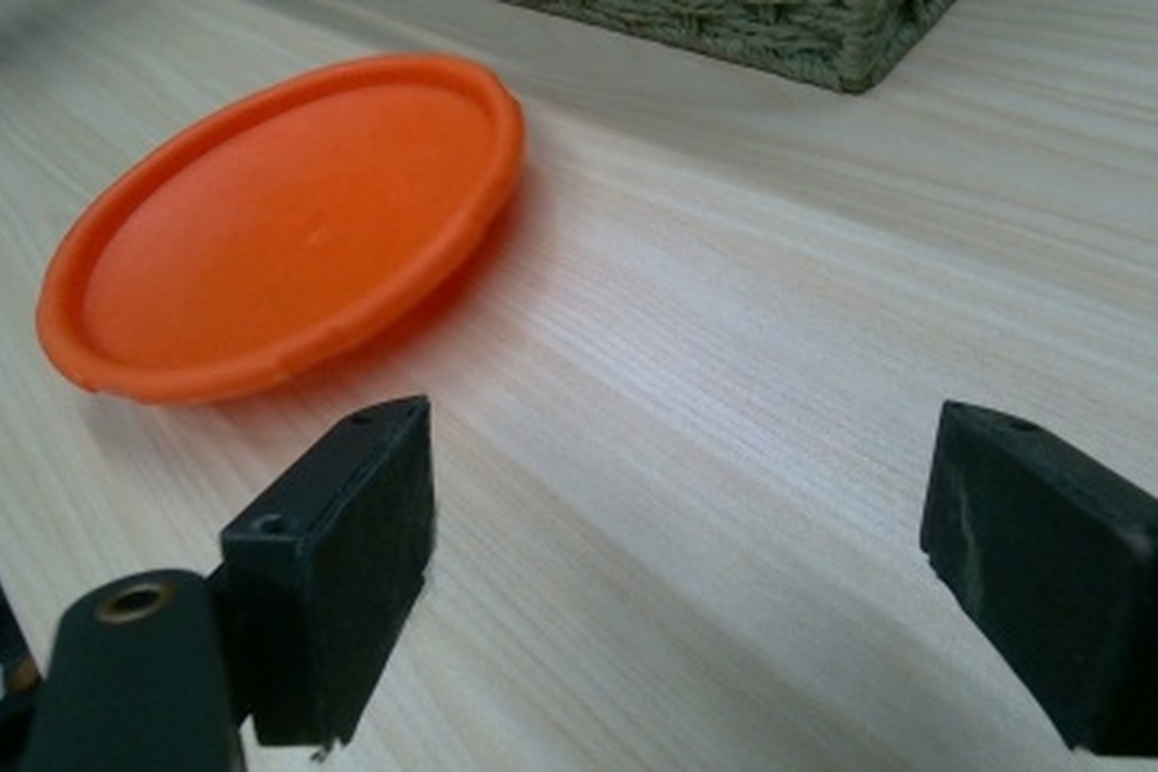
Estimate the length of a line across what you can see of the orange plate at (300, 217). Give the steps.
True size ≈ 14.6 cm
Edge pixels: (45, 350), (520, 112)
Apparent size = √((520 − 45)² + (350 − 112)²) = 531 px
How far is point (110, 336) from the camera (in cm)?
19.9
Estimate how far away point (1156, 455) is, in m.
0.128
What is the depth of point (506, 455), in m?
0.163
